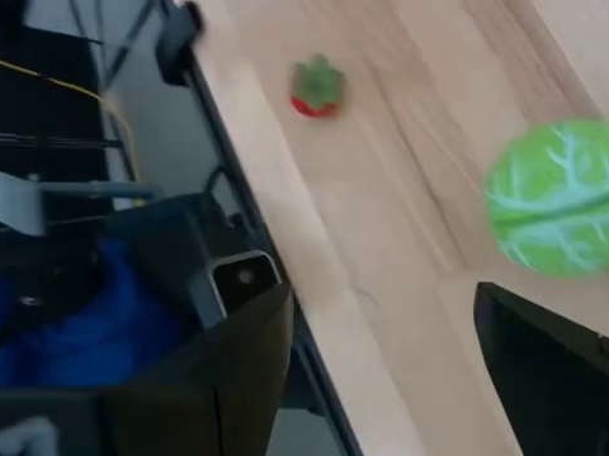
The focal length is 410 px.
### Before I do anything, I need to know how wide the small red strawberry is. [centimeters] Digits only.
2.4

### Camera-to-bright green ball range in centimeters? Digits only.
12.2

